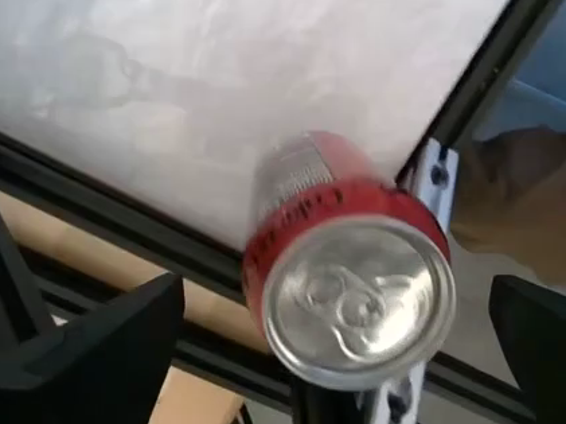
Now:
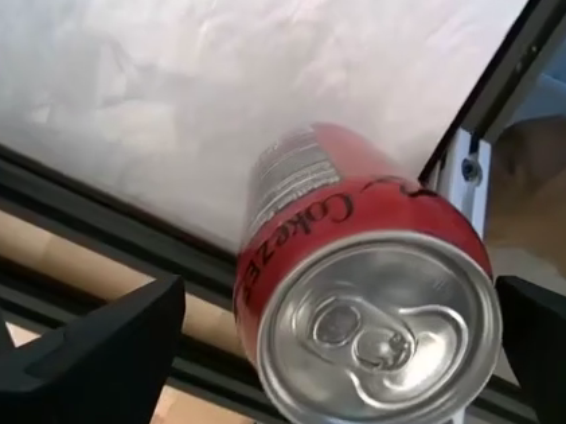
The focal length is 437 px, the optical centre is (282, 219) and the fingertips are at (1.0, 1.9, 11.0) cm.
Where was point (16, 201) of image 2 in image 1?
[40, 195]
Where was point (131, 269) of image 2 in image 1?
[145, 261]
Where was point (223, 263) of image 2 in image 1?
[224, 256]
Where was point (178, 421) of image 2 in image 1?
[177, 398]
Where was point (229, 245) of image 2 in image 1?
[229, 241]
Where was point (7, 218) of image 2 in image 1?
[30, 210]
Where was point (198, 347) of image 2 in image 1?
[197, 332]
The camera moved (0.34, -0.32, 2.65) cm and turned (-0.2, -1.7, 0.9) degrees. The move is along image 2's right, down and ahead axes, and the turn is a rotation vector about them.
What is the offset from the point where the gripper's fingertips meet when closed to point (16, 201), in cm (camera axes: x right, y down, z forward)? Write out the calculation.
Same point in image 1: (40, 195)
Lens distortion: small
With the camera's turn undone = (40, 195) rotated by (0.2, 1.7, -0.9) degrees = (56, 198)
Shift in x = 56 − 16 = 40 px
Pixels from centre = 56 − 282 = -226 px
Depth = (focal length × move right − pixels from centre × move ahead) / shift = (437 × 0.34 − (-226) × 2.65) / 40 = (148.58 − (-598.9)) / 40 = 747.48 / 40 = 18.7 cm
Right of the camera = (x − centre x) × depth / focal length = (16 − 282) × 18.7 / 437 = -11.4 cm
Down from the camera = (y − centre y) × depth / focal length = (201 − 219) × 18.7 / 437 = -0.8 cm
From the fingertips = (right, down, depth) − fingertips = (-11.4, -0.8, 18.7) − (1.0, 1.9, 11.0) = (-12.4, -2.7, 7.7) cm
Would the fingertips close on that exact spot? no
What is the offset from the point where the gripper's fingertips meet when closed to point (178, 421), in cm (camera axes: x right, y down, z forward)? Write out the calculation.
Same point in image 1: (177, 398)
Lens distortion: small
With the camera's turn undone = (177, 398) rotated by (0.2, 1.7, -0.9) degrees = (194, 397)
Shift in y = 397 − 421 = -24 px
Pixels from centre = 397 − 219 = 178 px
Depth = (focal length × move down − pixels from centre × move ahead) / shift = (437 × (-0.32) − 178 × 2.65) / (-24) = (-139.84 − 471.7) / (-24) = -611.54 / (-24) = 25.5 cm
Right of the camera = (x − centre x) × depth / focal length = (178 − 282) × 25.5 / 437 = -6.1 cm
Down from the camera = (y − centre y) × depth / focal length = (421 − 219) × 25.5 / 437 = 11.8 cm
From the fingertips = (right, down, depth) − fingertips = (-6.1, 11.8, 25.5) − (1.0, 1.9, 11.0) = (-7.1, 9.9, 14.5) cm
Would the fingertips close on that exact spot? no
